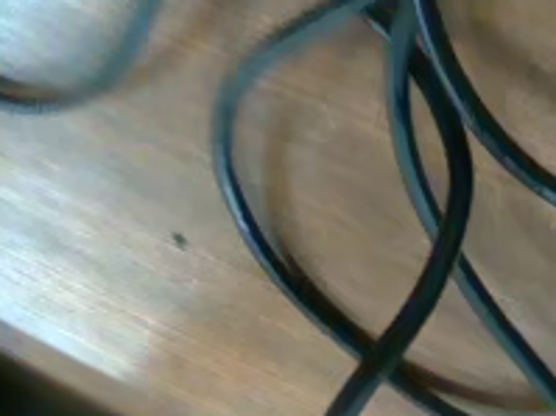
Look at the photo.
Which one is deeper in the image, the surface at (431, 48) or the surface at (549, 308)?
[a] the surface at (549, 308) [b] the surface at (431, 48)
a
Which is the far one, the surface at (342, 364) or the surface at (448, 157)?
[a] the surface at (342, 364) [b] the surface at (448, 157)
a
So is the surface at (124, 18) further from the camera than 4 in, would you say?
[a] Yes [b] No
a
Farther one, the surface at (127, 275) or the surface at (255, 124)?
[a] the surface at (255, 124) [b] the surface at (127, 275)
b
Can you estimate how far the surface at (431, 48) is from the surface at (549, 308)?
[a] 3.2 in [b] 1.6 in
a
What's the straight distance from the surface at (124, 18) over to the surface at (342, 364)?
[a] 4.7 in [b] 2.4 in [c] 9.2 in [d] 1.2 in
a
